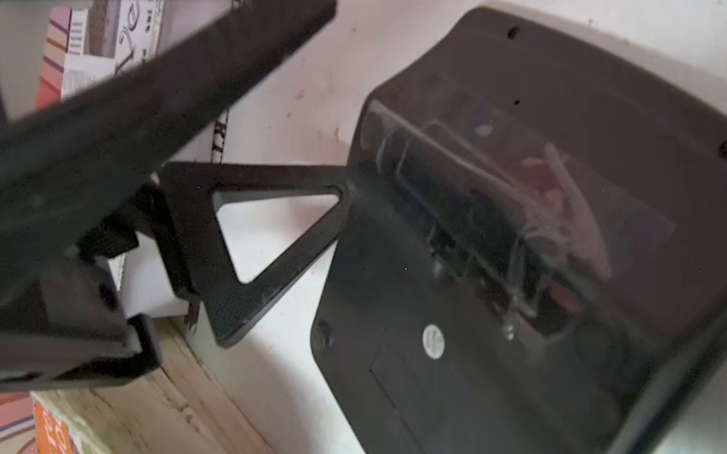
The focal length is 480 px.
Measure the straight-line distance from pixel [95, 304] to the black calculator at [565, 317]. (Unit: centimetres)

10.7 cm

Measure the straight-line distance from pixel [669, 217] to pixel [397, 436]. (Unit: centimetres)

10.2 cm

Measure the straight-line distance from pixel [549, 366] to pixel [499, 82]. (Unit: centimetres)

7.5 cm

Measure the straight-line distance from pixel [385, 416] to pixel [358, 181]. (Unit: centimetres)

7.2 cm

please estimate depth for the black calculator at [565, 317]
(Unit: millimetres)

101 mm

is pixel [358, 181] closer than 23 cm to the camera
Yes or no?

yes

